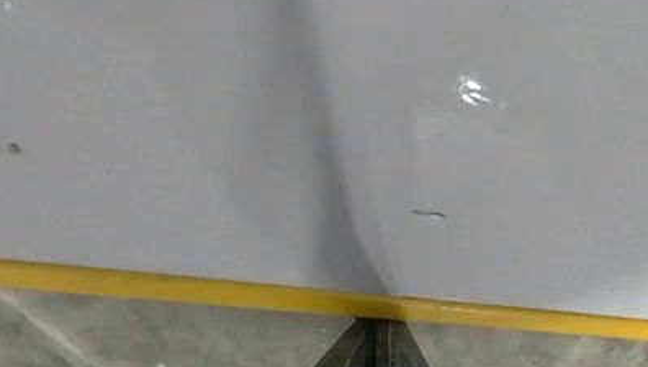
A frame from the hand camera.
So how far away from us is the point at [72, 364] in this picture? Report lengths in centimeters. 14.9 cm
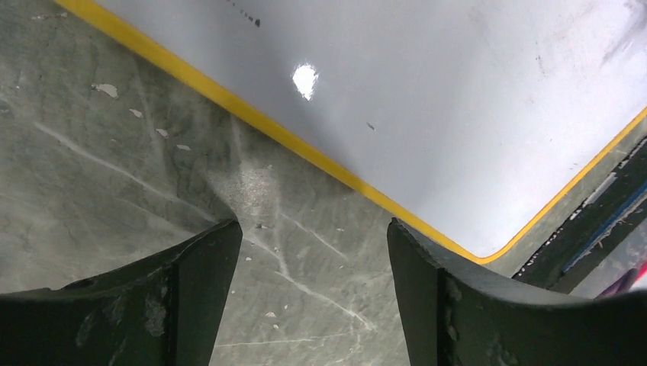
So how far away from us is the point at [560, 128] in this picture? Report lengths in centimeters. 20.1 cm
